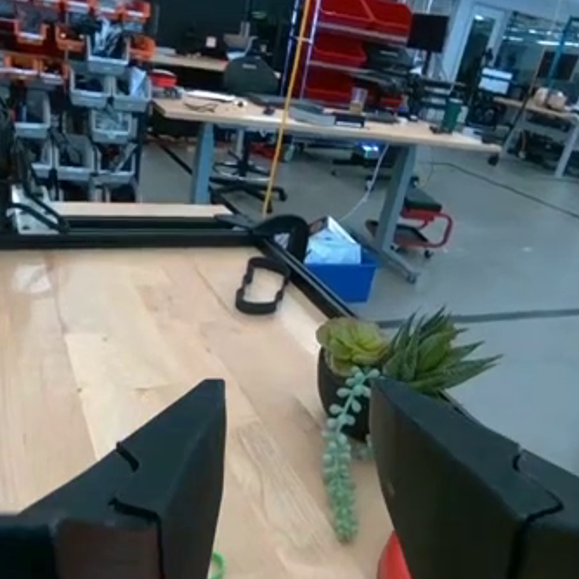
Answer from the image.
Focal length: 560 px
Question: Gripper needs to go left or right to reach the small potted plant near 418,359?
Answer: right

Question: Along the approach axis only, how far from the fingertips to the small potted plant near 418,359?
Answer: about 28.9 cm

